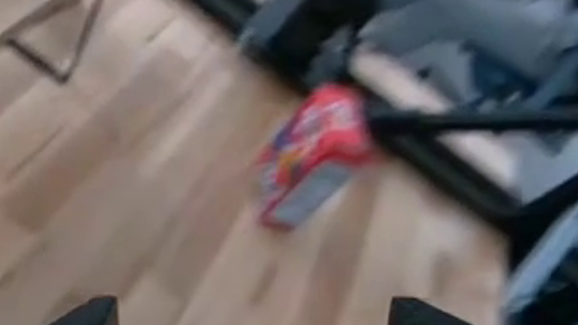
Operator: the depth at the spot at pixel (x=152, y=58)?
Robot: 62.2 centimetres
Operator: If you measured from the camera, would the spot at pixel (x=172, y=313) or the spot at pixel (x=358, y=74) be closer?
Robot: the spot at pixel (x=172, y=313)
Operator: How far does the camera sit from the spot at pixel (x=244, y=53)?
Robot: 71.6 centimetres
Operator: Please compare the spot at pixel (x=147, y=253) and the spot at pixel (x=107, y=17) and say which is nearer to the camera.
Robot: the spot at pixel (x=147, y=253)
Operator: Depth reading at the spot at pixel (x=425, y=268)?
Robot: 66.5 centimetres
